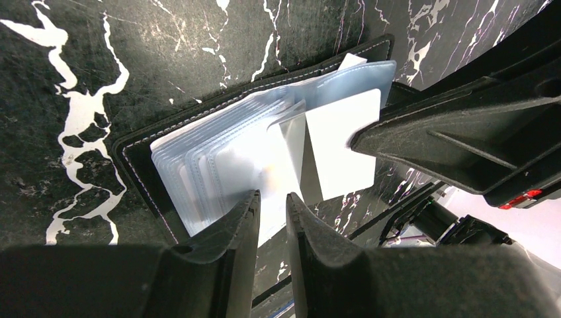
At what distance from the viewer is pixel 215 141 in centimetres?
11.5

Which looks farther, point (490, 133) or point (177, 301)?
point (490, 133)

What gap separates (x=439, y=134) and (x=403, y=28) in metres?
0.084

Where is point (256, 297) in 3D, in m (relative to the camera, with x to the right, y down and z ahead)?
(-0.020, 0.146, 0.307)

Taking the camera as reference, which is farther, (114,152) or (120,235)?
(120,235)

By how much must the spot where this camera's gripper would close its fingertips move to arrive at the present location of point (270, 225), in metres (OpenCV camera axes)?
(-0.001, 0.019, 0.018)

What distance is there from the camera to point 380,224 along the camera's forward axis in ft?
1.509

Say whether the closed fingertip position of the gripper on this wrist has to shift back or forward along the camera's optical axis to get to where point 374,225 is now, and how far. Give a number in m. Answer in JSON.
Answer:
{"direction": "forward", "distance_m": 0.284}

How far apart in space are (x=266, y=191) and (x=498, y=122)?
11.8 cm

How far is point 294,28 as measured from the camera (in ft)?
0.427

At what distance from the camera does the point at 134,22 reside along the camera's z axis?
91 mm

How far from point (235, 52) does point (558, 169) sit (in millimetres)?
155

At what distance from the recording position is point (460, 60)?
26.9 centimetres

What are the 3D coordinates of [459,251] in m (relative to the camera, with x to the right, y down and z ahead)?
(0.022, 0.011, 0.033)

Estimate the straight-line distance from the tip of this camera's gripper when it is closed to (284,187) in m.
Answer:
0.011

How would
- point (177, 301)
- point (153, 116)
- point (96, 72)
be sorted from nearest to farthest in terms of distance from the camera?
point (177, 301), point (96, 72), point (153, 116)

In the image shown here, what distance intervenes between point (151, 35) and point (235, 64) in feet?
0.120

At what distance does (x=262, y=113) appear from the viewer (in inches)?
5.03

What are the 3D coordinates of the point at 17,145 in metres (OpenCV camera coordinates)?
(-0.082, -0.005, 0.090)

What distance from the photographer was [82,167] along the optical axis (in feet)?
0.352

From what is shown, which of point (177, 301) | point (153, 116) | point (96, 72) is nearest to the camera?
point (177, 301)

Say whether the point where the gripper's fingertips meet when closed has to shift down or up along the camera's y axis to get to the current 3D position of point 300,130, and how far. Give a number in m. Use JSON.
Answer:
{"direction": "up", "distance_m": 0.033}

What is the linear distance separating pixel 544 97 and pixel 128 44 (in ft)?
0.519

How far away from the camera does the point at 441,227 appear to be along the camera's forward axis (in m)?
0.495

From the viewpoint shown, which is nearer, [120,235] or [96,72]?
[96,72]

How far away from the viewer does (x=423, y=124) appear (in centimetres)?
13.5

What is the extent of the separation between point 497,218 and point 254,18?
84.2 centimetres
